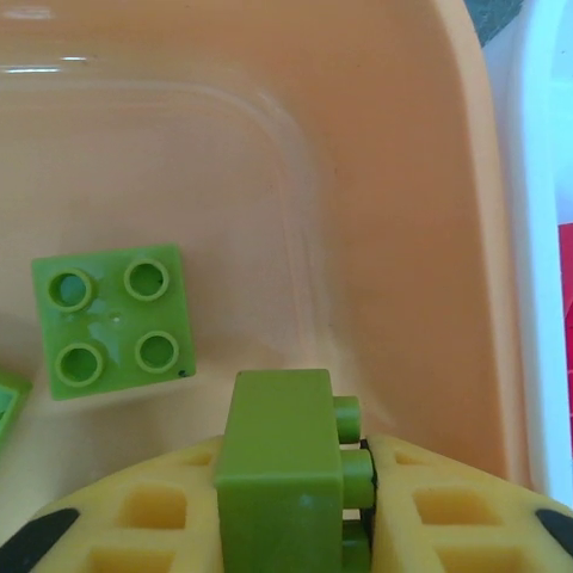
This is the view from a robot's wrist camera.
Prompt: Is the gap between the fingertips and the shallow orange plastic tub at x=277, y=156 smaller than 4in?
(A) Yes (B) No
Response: (A) Yes

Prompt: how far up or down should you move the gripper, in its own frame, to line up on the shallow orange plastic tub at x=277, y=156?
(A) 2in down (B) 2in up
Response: (B) 2in up

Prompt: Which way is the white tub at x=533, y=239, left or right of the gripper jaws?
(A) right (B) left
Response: (A) right

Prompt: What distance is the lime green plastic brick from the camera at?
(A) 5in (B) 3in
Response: (B) 3in

